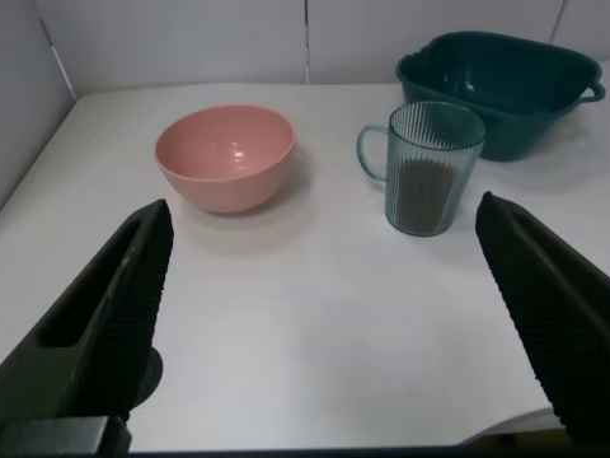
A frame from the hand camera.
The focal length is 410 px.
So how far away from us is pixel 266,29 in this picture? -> 62.5 cm.
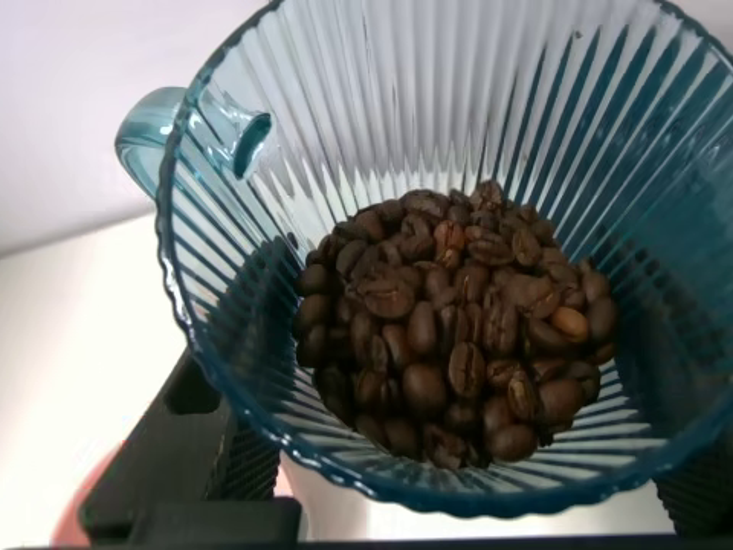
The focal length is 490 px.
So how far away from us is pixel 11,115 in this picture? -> 38.7 cm.
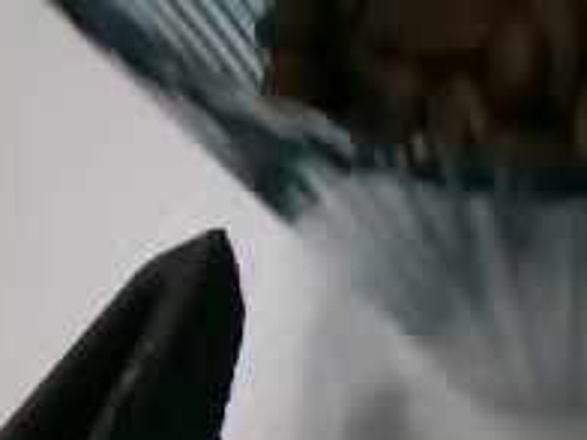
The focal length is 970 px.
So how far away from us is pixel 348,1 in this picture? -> 12.7 cm.
